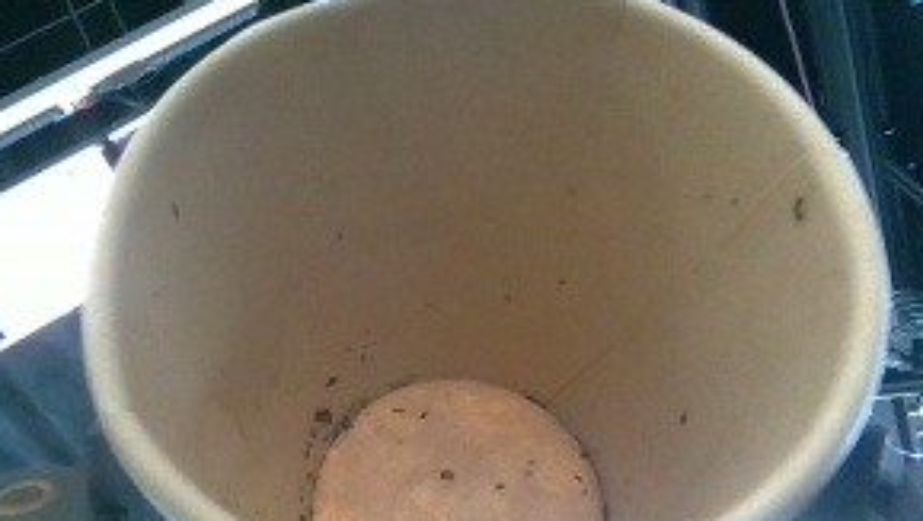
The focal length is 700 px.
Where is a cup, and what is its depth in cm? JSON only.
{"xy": [464, 276], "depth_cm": 9.4}
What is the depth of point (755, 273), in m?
0.065
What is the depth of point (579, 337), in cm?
9.3
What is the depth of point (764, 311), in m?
0.064
